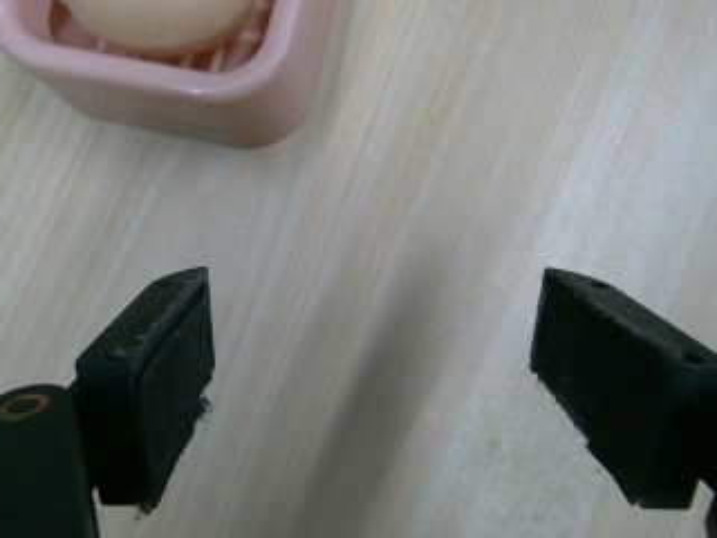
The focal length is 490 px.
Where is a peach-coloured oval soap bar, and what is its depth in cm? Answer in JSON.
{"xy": [155, 28], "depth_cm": 11.8}
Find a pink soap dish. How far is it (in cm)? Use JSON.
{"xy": [227, 95], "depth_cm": 12.1}
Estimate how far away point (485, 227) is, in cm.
14.8
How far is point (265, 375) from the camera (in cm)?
14.9
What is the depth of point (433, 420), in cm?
14.5
